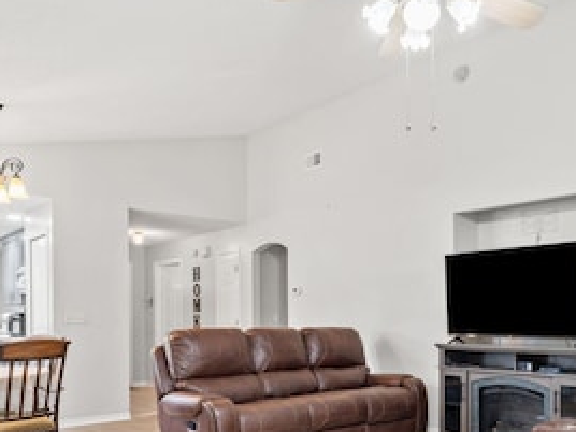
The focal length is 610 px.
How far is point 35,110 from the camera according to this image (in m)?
5.76

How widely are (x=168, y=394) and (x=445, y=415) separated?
7.50 feet

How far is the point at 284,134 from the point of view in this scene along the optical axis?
24.5 feet

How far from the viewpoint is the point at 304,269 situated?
6990 mm

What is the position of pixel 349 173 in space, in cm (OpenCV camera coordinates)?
(67, -43, 652)

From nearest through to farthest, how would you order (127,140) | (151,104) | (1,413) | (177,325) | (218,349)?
(1,413)
(218,349)
(151,104)
(127,140)
(177,325)

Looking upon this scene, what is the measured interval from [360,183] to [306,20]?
2.06 meters

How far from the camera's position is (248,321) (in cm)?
781

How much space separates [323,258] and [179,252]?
344cm

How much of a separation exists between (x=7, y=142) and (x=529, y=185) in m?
5.11

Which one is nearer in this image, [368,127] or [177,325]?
[368,127]

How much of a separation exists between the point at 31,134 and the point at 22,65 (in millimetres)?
1927

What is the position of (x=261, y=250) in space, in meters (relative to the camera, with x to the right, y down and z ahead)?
(-0.31, 0.47, 7.94)

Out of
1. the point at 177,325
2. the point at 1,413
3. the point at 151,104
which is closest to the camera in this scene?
the point at 1,413

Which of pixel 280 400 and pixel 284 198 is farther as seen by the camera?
pixel 284 198

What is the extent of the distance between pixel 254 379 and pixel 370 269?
1902 millimetres

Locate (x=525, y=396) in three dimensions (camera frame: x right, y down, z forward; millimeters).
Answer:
(1840, 1393, 4418)

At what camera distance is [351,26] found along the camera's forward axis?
499cm

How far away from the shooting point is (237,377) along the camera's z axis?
15.6 ft

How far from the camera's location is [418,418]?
501 cm

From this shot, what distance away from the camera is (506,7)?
10.5 feet

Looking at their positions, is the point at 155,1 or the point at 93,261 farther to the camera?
the point at 93,261

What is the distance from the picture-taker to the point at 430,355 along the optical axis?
5.43m
